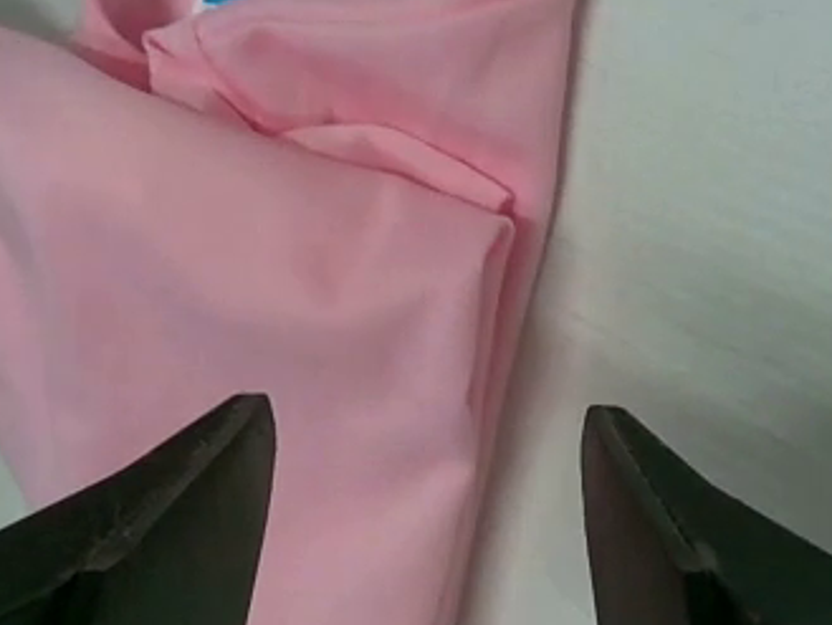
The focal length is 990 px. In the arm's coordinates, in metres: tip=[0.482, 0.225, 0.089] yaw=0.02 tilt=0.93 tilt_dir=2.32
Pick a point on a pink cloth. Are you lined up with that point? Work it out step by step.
Pink cloth: at (281, 191)
Spot straight below the gripper: (673, 336)
Error right in the picture ≈ -0.088 m
Error up in the picture ≈ 0.025 m
Picture right, in the arm's axes = (cos(yaw), sin(yaw)) = (cos(0.02), sin(0.02)) = (1.000, 0.020)
Picture up, in the arm's axes = (-sin(yaw), cos(yaw)) = (-0.020, 1.000)
Move = error right × picture right + error up × picture up = -0.088 × (1.000, 0.020) + 0.025 × (-0.020, 1.000) = (-0.088, 0.023) m
New position = tip + move = (0.482, 0.225) + (-0.088, 0.023) = (0.394, 0.248) m
Length of the move = √((-0.088)² + 0.023²) = 0.091 m
Lined up (within 0.02 m)? 0.091 ≥ 0.02, so no
